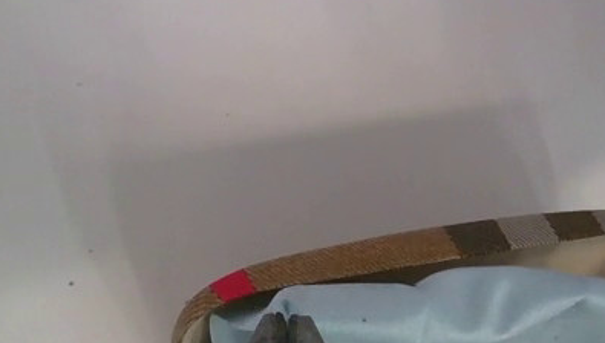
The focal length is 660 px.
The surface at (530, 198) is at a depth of 252 mm.
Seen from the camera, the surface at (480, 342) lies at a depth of 171 mm.
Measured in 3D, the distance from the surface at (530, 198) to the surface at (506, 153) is 19 mm.
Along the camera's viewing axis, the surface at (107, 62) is 214 mm out.
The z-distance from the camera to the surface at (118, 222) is 206 mm.
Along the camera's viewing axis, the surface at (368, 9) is 244 mm out.
